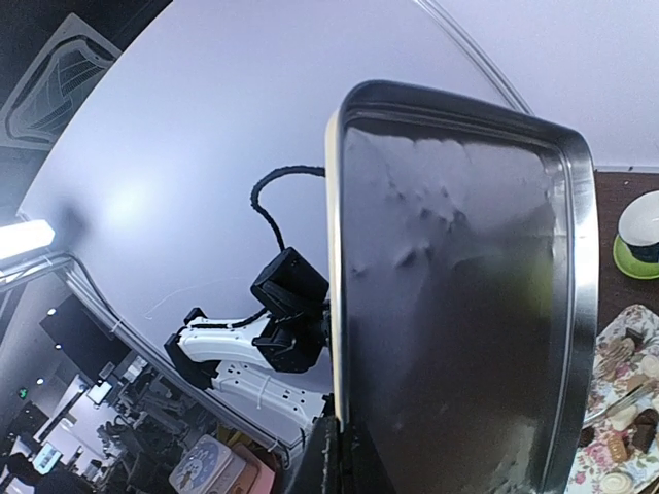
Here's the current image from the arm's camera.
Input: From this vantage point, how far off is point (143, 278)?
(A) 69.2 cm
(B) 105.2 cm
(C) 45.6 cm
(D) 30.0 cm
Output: A
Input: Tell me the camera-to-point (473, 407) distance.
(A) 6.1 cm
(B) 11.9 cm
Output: B
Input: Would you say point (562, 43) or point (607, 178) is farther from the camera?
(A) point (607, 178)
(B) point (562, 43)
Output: A
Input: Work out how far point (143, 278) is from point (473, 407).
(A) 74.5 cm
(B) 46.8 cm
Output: A
